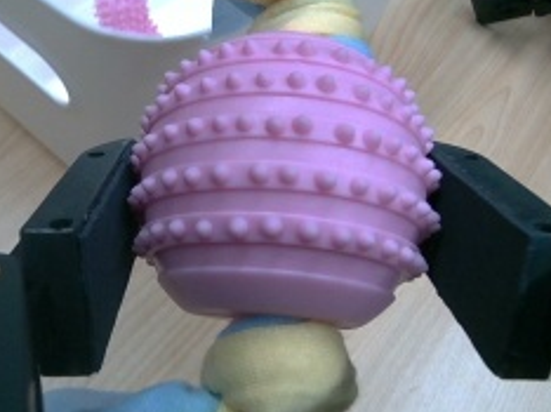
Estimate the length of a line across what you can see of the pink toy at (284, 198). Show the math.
Actual size ≈ 3.8 cm
Endpoints: (274, 313), (299, 34)
Size in pixels = √((299 − 274)² + (313 − 34)²) = 280 px
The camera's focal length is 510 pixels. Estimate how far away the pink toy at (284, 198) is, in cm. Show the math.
Distance = focal length × actual size / size in pixels = 510 × 3.8 / 280 = 6.9 cm
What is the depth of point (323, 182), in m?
0.063
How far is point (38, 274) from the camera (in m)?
0.066
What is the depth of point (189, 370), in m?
0.241
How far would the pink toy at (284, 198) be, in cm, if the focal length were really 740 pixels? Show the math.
Distance = focal length × actual size / size in pixels = 740 × 3.8 / 280 = 10.0 cm
